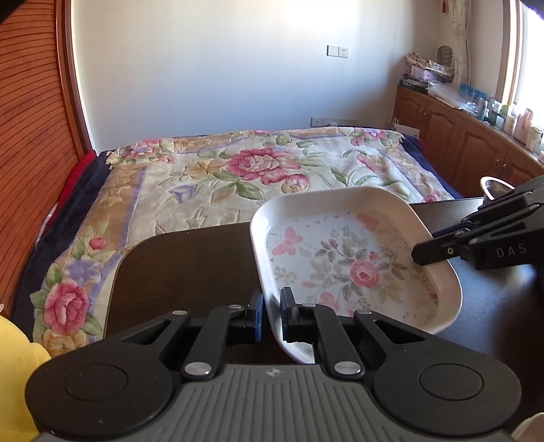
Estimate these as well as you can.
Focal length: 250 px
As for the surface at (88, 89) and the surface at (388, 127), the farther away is the surface at (388, 127).
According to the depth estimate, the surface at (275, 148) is 100 centimetres from the camera.
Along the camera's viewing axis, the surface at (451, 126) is 127 centimetres out.
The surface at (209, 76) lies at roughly 146 centimetres from the camera.
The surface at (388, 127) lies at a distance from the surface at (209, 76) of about 146 centimetres.
